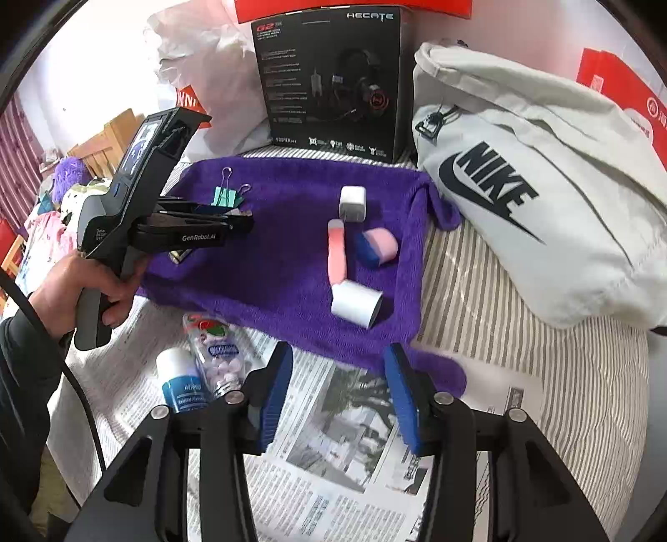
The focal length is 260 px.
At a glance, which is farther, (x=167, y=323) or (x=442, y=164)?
(x=442, y=164)

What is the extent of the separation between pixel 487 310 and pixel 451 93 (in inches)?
9.14

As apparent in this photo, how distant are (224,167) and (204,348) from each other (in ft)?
0.885

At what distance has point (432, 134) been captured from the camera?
9.70 inches

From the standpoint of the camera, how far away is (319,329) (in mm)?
164

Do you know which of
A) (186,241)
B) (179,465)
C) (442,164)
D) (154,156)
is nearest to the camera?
(179,465)

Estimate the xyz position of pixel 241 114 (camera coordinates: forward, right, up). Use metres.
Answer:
(0.318, -0.154, 0.268)

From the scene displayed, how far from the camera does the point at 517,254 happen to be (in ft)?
0.626

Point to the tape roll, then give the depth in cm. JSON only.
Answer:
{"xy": [357, 302], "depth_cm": 18.1}

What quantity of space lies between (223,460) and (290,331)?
0.120 m

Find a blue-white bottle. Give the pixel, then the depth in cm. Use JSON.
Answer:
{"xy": [179, 382], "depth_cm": 14.9}

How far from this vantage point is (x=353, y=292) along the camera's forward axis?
0.186 meters

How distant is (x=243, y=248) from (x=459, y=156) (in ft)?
0.804

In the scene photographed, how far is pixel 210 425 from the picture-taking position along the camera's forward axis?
6.2cm

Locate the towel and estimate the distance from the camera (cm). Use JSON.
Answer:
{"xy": [292, 259], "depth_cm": 24.1}

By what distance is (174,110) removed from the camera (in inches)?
4.62

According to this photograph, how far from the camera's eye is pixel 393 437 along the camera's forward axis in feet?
0.505

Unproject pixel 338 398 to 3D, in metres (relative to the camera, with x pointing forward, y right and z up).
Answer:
(0.173, 0.000, -0.083)

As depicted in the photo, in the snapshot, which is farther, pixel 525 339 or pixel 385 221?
pixel 385 221

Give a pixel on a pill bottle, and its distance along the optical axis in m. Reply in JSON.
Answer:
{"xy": [217, 355], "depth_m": 0.161}

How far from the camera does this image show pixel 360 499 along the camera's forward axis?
0.422ft
